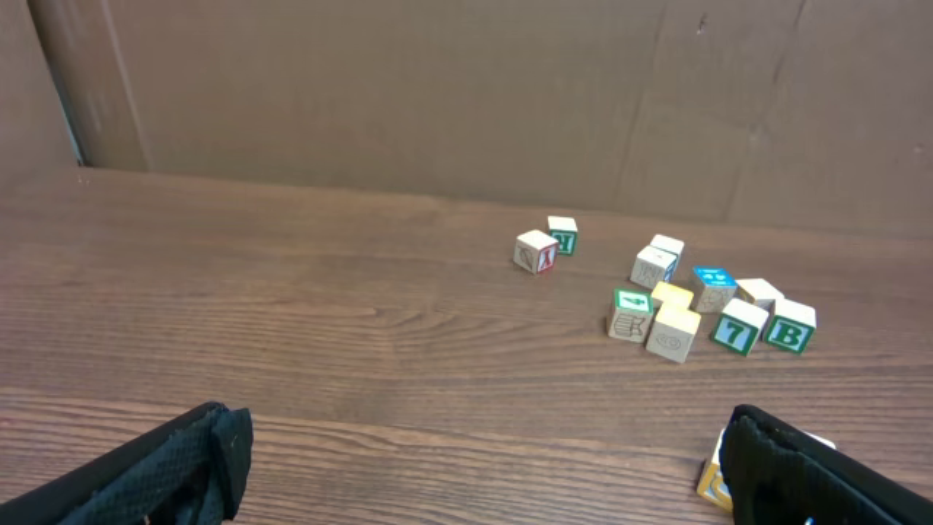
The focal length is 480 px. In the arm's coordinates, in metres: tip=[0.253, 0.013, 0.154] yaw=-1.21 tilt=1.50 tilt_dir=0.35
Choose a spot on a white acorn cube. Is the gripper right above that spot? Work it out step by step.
White acorn cube: pixel (535, 245)
Spot straight below the gripper: below the image
Error right in the image ≈ 0.078 m
Error up in the image ≈ 0.342 m
Image right, in the arm's axes = (cos(yaw), sin(yaw)) = (cos(-1.21), sin(-1.21)) = (0.353, -0.936)
Image up, in the arm's axes = (-sin(yaw), cos(yaw)) = (0.936, 0.353)
Move = error right × image right + error up × image up = 0.078 × (0.353, -0.936) + 0.342 × (0.936, 0.353) = (0.348, 0.048) m
Target = tip + move = (0.253, 0.013) + (0.348, 0.048) = (0.601, 0.061) m
Length of the move = √(0.348² + 0.048²) = 0.351 m
Lined up (within 0.02 m)? 0.351 ≥ 0.02, so no
